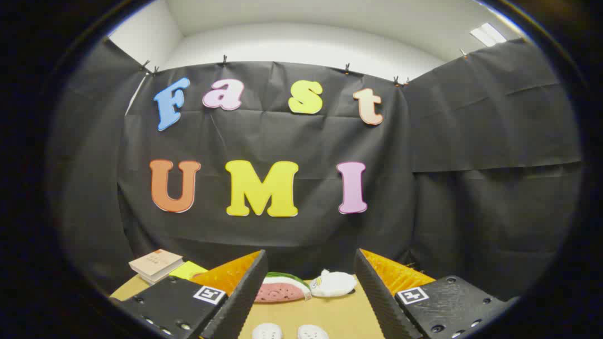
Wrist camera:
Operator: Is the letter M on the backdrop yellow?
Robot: Yes, the letter M is yellow.
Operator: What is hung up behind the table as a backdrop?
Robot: Black sheets of fabric or similar material are hung behind the table.
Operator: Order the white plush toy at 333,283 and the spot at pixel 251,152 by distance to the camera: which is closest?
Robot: white plush toy at 333,283
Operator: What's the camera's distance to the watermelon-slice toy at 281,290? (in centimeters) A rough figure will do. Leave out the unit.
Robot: 52
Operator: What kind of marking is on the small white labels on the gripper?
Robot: A black-and-white square marker pattern
